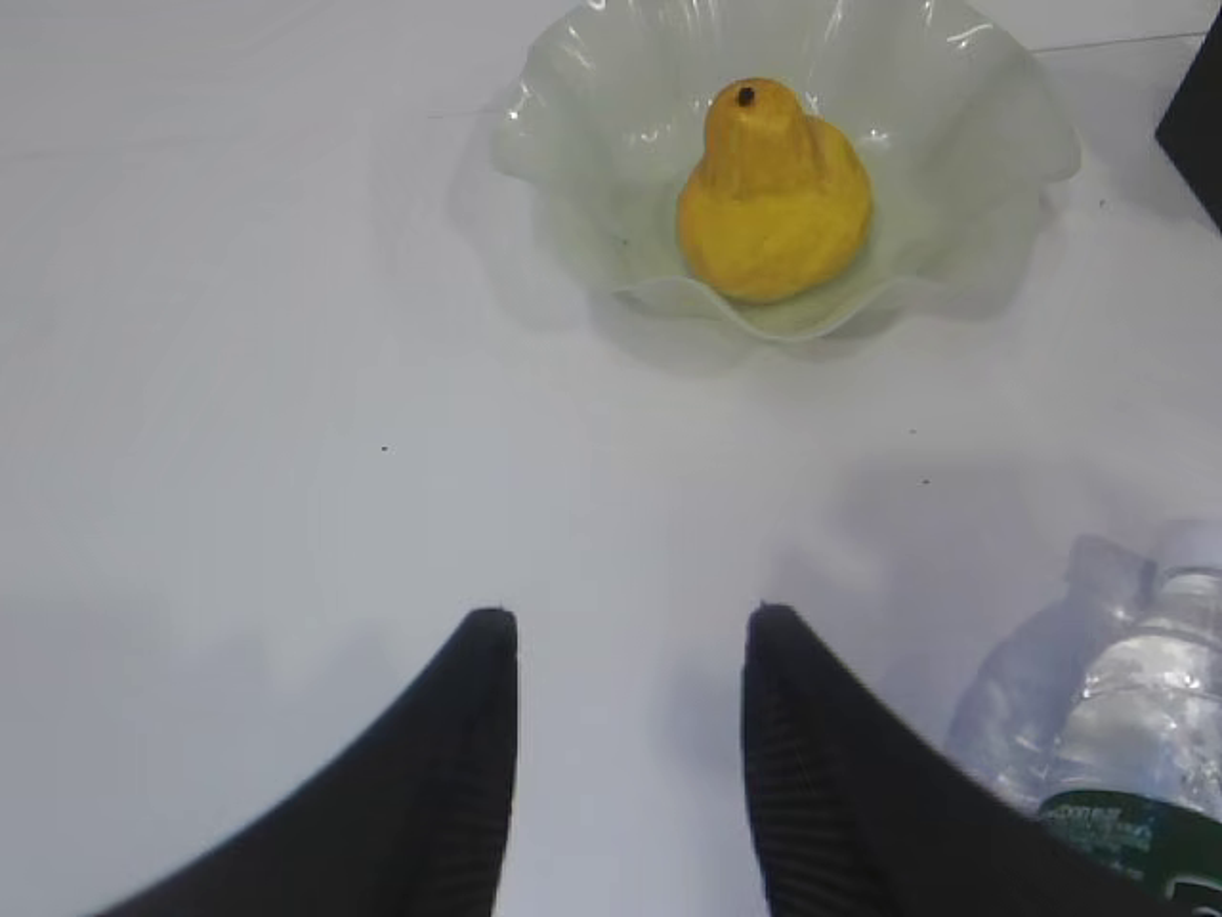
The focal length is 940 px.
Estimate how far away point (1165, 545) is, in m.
0.32
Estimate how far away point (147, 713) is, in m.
0.30
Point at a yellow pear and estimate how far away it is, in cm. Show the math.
Location: (774, 193)
Opposite edges: (744, 302), (808, 116)
Size in pixels = √((808 - 744)² + (302 - 116)²) = 197 px
Real size ≈ 7.1 cm
Distance = focal length · real size / size in pixels = 940 · 7.1 / 197 = 33.9 cm
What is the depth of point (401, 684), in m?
0.30
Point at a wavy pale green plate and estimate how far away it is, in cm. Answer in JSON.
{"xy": [575, 98], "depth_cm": 40.5}
